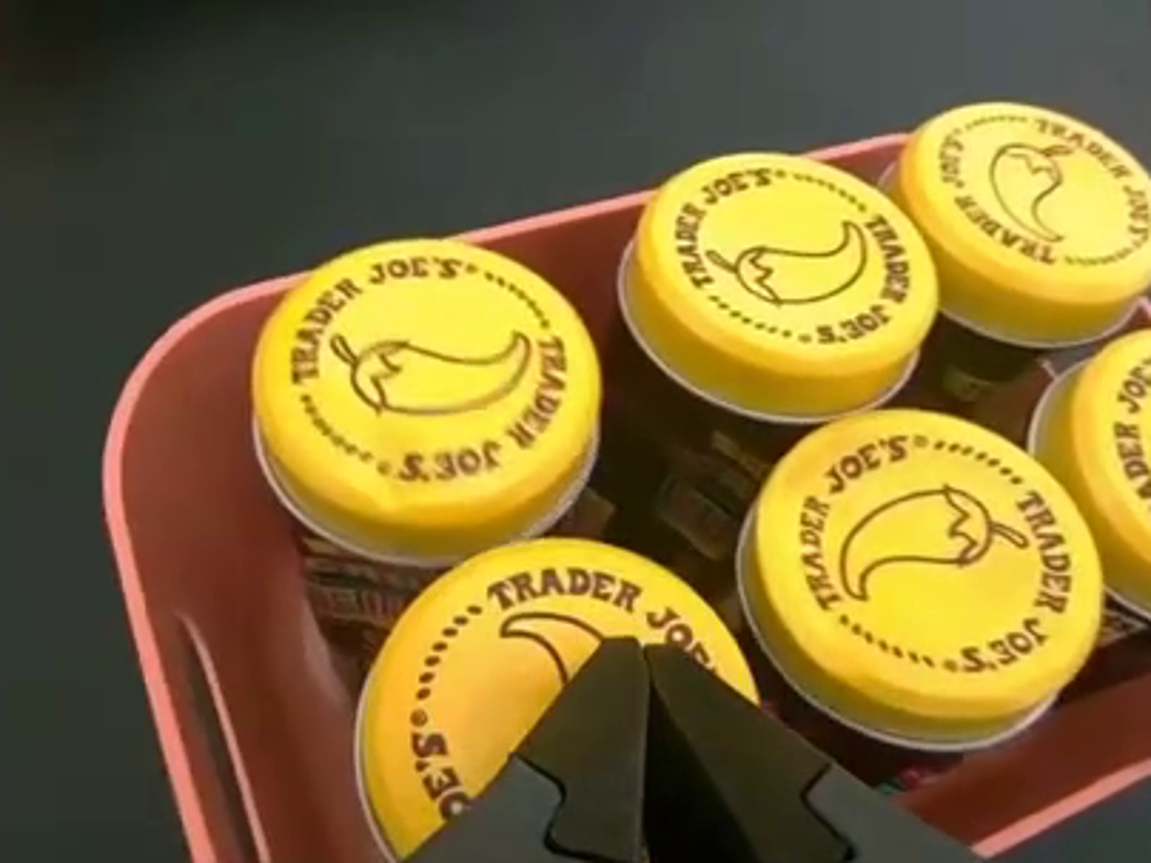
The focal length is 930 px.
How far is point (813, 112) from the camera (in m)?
0.324
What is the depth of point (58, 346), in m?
0.246
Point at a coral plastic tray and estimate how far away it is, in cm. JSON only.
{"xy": [254, 781], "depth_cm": 15.8}
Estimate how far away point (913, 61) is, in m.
0.344
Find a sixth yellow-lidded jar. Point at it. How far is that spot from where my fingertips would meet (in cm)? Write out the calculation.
Where the fingertips would meet: pixel (648, 673), depth ≈ 10.9 cm
Sixth yellow-lidded jar: pixel (918, 565), depth ≈ 12.8 cm
Forward = object depth - fingertip depth = 12.8 - 10.9 = 1.9 cm
Right of the fingertips ≈ 4.0 cm
Down from the fingertips ≈ -1.2 cm
Straight-line distance = sqrt(forward^2 + right^2 + down^2) = sqrt(1.9^2 + 4.0^2 + (-1.2)^2) = 4.6 cm
